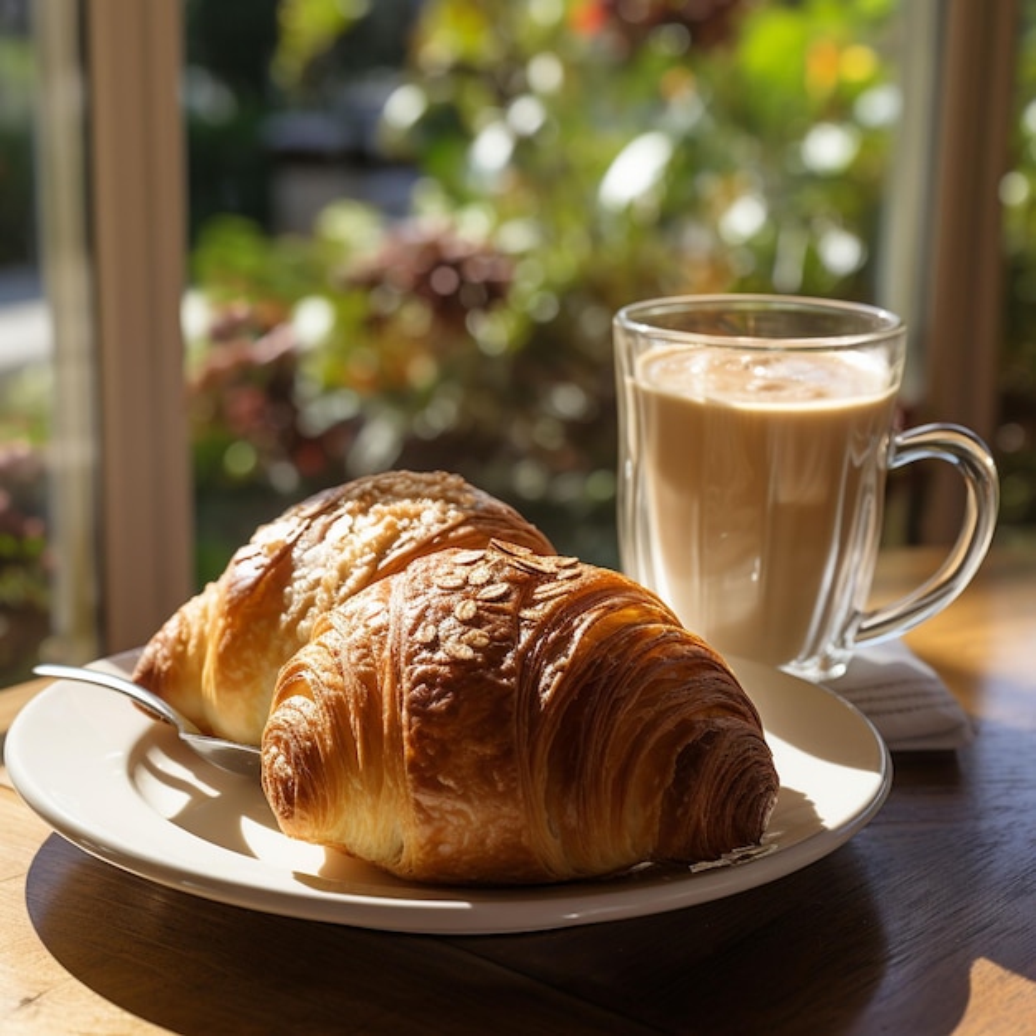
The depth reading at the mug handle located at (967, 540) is 751 mm.
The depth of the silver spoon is 667 mm.
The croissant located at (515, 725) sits 585 mm from the camera.
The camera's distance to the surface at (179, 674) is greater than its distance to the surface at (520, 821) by 97 mm.
